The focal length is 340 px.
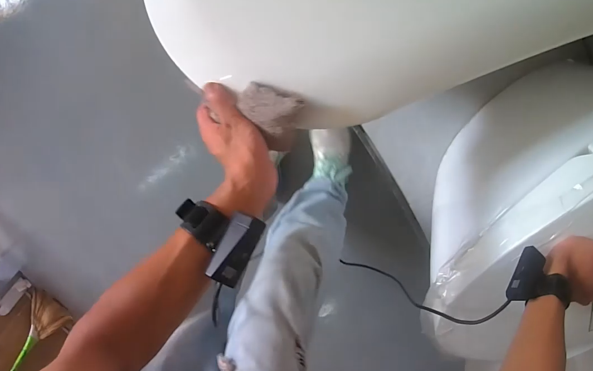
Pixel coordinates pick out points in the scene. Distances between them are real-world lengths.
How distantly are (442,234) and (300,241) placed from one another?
28.2 cm

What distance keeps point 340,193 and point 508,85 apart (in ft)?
1.714

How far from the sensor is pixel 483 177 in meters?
0.540

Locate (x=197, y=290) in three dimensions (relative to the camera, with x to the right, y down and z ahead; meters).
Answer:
(-0.101, 0.108, 0.333)

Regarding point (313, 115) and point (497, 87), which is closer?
point (313, 115)

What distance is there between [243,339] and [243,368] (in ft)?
0.150

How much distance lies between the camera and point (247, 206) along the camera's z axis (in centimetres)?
36.3

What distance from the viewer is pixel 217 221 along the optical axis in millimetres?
337

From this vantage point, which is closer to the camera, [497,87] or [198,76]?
[198,76]

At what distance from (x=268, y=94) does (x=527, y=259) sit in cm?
37.1

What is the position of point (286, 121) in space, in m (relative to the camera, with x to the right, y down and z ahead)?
(-0.010, -0.068, 0.361)

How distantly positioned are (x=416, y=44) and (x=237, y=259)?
11.33 inches

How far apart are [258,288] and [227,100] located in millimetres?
293

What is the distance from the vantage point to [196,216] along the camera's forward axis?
13.24 inches

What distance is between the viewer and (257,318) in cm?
48.0

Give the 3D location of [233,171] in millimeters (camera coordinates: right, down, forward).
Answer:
(-68, -16, 370)

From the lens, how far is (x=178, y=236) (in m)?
0.332

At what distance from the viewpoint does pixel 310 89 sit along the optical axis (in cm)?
36.7

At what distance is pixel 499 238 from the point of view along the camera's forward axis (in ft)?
1.467

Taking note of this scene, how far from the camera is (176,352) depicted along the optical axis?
46.1 cm
